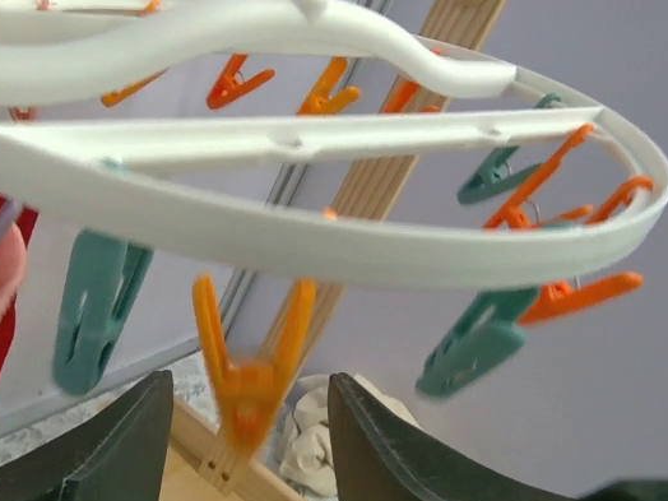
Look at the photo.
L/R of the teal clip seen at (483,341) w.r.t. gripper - right
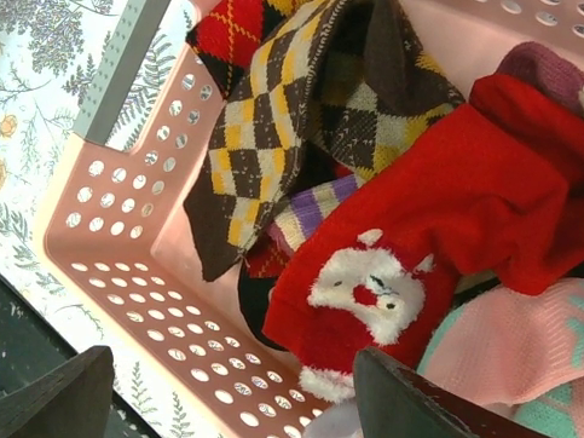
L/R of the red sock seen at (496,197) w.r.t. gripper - right
